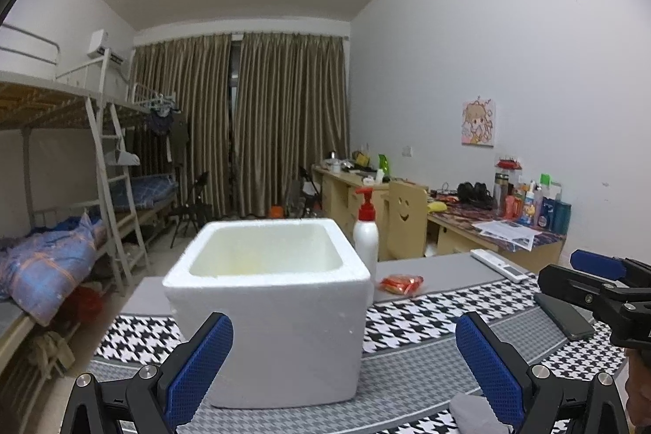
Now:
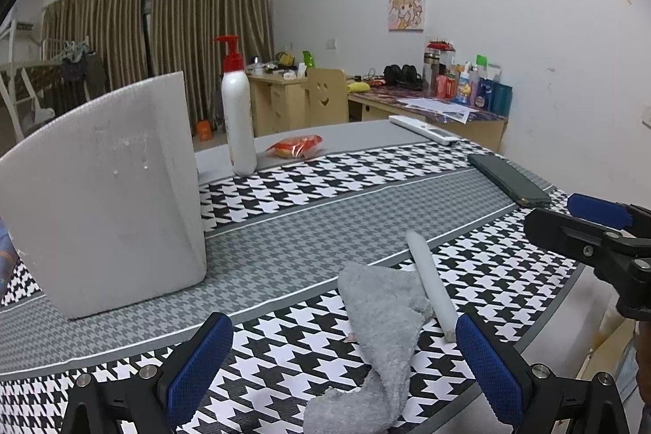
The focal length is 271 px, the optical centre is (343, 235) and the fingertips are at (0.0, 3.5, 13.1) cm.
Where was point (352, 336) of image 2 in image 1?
out of view
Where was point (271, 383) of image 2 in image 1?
out of view
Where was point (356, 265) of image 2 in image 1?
[461, 394]
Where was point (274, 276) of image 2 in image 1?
[406, 399]
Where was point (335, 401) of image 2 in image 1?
out of view
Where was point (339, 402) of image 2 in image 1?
out of view
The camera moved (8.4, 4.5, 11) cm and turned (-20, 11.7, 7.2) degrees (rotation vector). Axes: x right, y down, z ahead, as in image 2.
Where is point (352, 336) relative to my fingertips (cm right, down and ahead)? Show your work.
Same point in image 1: out of view, so can't triangulate
Depth ≈ 17.0 cm
Right of the camera ≈ 0.6 cm
Down from the camera ≈ 6.7 cm
Offset = (right, down, depth) - fingertips = (0.6, 6.7, 17.0) - (0.0, 3.5, 13.1) = (0.6, 3.2, 3.9) cm
Between the fingers? no
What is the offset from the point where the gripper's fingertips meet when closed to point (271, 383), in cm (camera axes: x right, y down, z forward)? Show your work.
Same point in image 1: out of view, so can't triangulate
Depth ≈ 14.1 cm
Right of the camera ≈ -4.4 cm
Down from the camera ≈ 8.9 cm
Offset = (right, down, depth) - fingertips = (-4.4, 8.9, 14.1) - (0.0, 3.5, 13.1) = (-4.4, 5.4, 1.0) cm
Between the fingers? no
